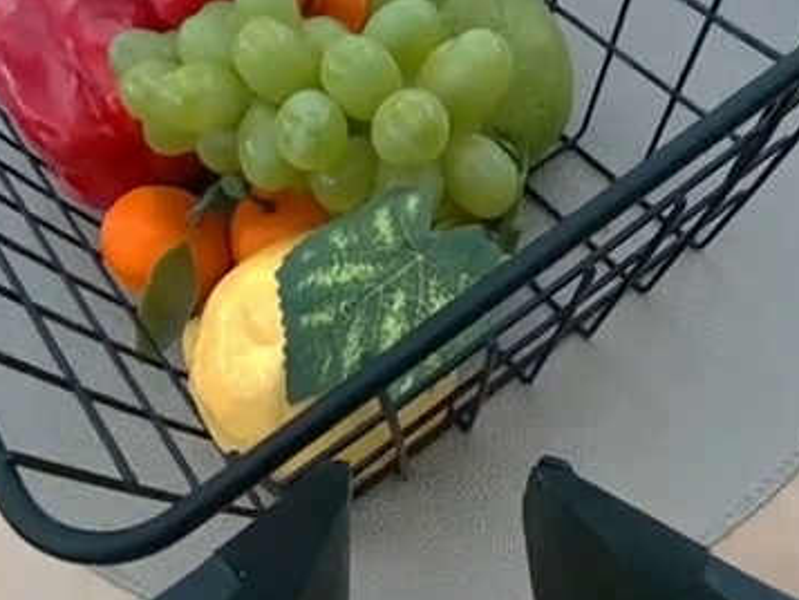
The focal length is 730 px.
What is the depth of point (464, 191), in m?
0.18
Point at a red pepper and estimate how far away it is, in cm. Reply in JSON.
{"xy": [52, 19], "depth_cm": 24.1}
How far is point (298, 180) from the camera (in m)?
0.18
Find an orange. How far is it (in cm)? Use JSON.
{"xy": [146, 218], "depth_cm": 23.1}
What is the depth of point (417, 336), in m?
0.11
